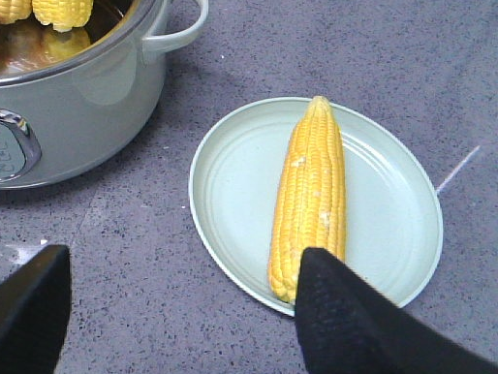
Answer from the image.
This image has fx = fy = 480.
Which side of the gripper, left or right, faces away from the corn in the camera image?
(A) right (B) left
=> (B) left
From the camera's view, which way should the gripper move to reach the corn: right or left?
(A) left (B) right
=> (B) right
